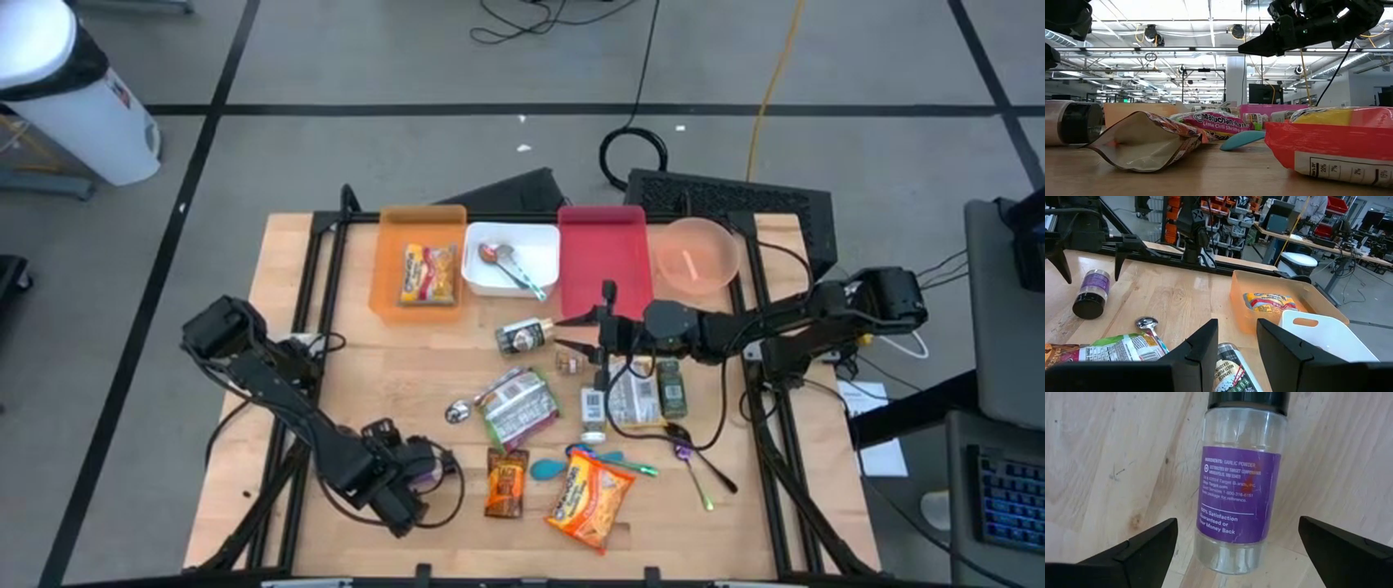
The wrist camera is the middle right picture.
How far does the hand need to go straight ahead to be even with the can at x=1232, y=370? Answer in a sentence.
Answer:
Moving straight along its axis, the tool tip reaches the level of the can at x=1232, y=370 after 84 mm.
